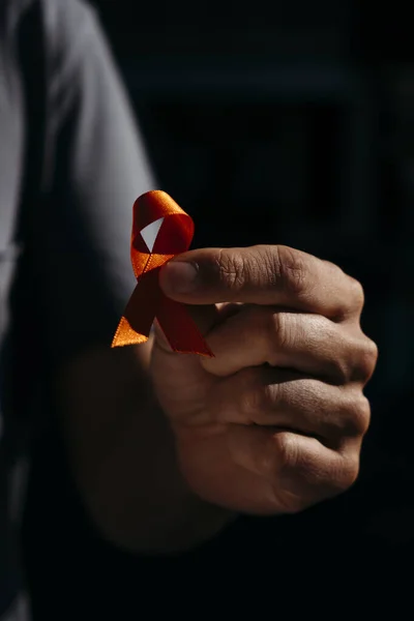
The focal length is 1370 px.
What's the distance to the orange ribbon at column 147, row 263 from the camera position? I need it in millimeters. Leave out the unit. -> 453
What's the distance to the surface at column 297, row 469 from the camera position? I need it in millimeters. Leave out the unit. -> 491
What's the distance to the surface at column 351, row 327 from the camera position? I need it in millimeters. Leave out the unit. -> 505
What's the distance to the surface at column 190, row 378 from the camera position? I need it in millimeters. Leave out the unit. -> 498
